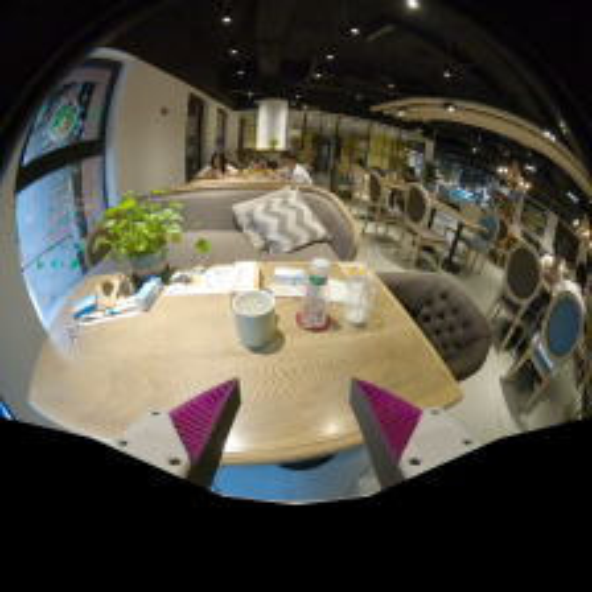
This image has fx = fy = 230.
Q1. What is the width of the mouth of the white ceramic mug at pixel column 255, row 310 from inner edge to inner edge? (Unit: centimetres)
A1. 7.7

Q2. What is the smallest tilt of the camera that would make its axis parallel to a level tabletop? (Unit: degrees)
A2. 37

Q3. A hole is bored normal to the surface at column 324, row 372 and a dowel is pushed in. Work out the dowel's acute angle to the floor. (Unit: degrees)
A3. 90

